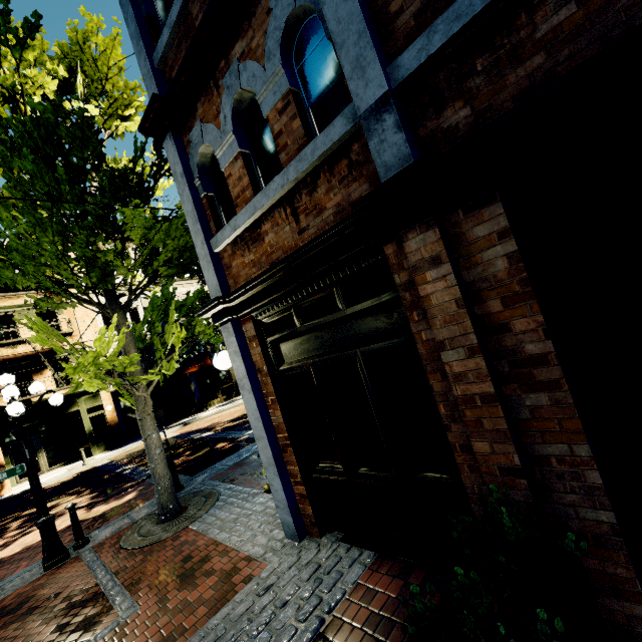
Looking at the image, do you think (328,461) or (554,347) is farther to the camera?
(328,461)

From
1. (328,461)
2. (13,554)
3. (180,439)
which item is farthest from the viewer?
(180,439)

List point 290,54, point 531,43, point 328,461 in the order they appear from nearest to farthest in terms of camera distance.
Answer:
point 531,43 < point 290,54 < point 328,461

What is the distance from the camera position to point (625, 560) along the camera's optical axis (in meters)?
2.04

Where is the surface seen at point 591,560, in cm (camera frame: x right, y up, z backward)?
(183, -162, -217)

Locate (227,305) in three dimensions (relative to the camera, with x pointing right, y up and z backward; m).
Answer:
(-1.25, 0.21, -4.28)

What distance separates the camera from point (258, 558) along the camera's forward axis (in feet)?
13.8

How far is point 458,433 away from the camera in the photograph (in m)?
2.63

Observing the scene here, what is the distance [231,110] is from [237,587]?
5.63 meters

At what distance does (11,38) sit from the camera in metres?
4.91

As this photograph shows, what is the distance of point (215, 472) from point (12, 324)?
17.4 m

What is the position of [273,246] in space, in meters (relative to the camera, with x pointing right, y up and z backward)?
(-0.55, 0.87, -3.73)

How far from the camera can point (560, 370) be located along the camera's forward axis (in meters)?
2.09

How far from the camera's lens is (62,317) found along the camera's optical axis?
1914 cm

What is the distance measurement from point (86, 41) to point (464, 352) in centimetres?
953

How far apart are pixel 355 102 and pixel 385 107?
11.7 inches

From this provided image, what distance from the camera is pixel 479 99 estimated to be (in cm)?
211

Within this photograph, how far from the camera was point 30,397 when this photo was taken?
16.8 meters

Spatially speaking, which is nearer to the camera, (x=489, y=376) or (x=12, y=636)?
(x=489, y=376)

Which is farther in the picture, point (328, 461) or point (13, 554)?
point (13, 554)

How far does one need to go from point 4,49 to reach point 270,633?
856cm

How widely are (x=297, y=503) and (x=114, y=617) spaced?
259cm

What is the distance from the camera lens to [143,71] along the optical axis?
4691 millimetres
